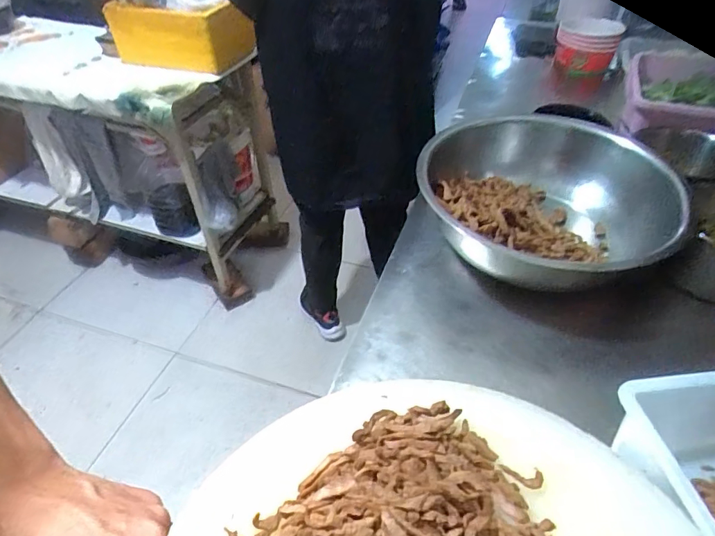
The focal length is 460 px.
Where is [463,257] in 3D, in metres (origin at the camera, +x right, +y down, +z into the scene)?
(0.158, -0.016, 0.680)

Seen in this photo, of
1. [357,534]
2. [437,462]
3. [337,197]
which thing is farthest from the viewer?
[337,197]

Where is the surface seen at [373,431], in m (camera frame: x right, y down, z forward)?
(0.013, 0.134, 0.373)

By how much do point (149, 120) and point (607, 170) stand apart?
1.065m

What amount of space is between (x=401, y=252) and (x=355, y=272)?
3.819ft

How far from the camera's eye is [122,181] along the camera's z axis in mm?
1528

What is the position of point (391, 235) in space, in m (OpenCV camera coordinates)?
(0.087, -0.085, 1.176)

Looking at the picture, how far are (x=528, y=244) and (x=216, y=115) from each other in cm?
138.7

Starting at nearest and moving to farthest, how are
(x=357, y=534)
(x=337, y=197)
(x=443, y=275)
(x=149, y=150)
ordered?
(x=357, y=534)
(x=443, y=275)
(x=337, y=197)
(x=149, y=150)

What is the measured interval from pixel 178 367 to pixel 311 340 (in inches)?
17.54

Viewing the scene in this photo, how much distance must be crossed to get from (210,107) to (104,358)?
3.147 ft

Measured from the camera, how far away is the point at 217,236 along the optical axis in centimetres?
151.7

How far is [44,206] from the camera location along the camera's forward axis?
5.767 feet

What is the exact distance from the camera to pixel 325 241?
1424mm

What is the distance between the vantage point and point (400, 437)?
1.199 feet

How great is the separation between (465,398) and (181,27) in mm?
1231

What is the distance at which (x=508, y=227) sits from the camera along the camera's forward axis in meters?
0.678

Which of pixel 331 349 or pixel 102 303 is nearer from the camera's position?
pixel 331 349

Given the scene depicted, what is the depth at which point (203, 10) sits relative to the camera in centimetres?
114.5

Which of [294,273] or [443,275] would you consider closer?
[443,275]

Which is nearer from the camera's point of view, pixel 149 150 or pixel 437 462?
pixel 437 462

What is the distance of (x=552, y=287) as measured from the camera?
25.80 inches

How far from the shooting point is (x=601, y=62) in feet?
4.368
